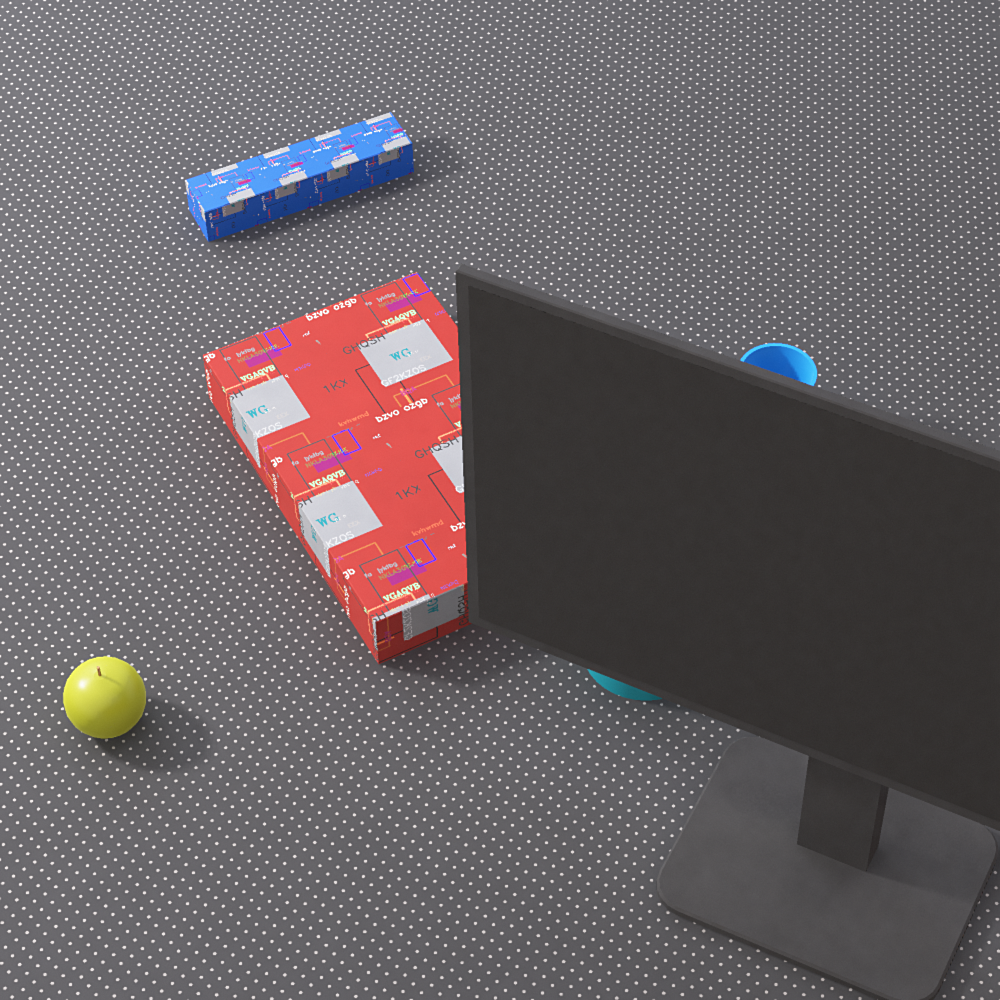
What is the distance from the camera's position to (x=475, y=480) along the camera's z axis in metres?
1.77

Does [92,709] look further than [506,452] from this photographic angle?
Yes

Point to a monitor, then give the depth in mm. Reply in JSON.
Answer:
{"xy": [755, 616], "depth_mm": 1736}

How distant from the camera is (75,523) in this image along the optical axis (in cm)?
215.2

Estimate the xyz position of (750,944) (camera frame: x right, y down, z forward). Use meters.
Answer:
(0.182, 0.323, 1.881)

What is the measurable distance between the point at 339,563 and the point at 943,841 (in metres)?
0.52

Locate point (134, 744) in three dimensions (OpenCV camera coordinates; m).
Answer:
(-0.283, 0.190, 2.007)

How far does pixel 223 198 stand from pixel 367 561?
460 millimetres

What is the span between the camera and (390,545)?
2.06 metres

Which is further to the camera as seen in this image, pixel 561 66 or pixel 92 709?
pixel 561 66

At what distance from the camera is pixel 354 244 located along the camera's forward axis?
236.0cm

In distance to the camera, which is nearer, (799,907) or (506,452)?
(506,452)

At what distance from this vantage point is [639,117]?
2465 mm

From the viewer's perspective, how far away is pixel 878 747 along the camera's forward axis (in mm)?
1777

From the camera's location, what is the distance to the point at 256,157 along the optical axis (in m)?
2.38

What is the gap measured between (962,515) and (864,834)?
1.277ft

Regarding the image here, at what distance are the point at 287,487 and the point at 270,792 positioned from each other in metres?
0.27

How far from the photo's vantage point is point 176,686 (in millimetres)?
2043
